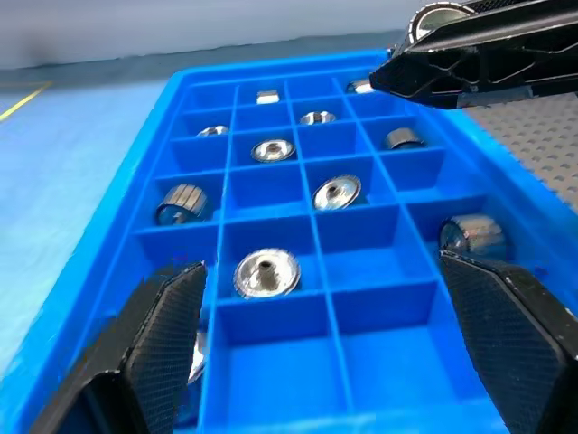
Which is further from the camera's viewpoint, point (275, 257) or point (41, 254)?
point (41, 254)

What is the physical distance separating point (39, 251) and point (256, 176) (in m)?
0.166

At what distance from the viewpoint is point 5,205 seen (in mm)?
304

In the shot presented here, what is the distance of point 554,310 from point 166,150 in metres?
0.259

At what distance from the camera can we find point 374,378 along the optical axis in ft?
0.541

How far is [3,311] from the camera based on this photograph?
21.4 cm

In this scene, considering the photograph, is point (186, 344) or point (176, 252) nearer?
point (186, 344)

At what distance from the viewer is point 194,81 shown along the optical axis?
358mm

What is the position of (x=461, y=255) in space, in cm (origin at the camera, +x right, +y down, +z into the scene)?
(4.6, 0.9, 9.6)

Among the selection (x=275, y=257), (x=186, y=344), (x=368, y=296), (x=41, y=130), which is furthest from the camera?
(x=41, y=130)

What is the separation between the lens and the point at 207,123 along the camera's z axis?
32.4cm

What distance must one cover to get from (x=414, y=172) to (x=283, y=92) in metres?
0.177

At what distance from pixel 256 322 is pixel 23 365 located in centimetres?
9.0

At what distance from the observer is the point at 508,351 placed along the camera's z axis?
73mm

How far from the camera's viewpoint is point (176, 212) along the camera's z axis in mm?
220

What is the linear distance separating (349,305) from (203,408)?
0.076 m

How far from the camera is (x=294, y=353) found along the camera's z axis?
0.579 ft

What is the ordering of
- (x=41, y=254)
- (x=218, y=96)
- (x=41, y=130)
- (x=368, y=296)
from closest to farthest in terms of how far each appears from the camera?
(x=368, y=296)
(x=41, y=254)
(x=218, y=96)
(x=41, y=130)

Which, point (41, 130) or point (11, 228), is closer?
point (11, 228)

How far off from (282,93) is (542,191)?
26.1 centimetres

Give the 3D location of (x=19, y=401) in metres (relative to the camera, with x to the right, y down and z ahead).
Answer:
(-0.086, 0.057, 0.112)

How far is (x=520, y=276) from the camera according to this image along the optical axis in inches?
3.03

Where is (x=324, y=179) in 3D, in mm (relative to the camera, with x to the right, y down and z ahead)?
(23, -29, 251)
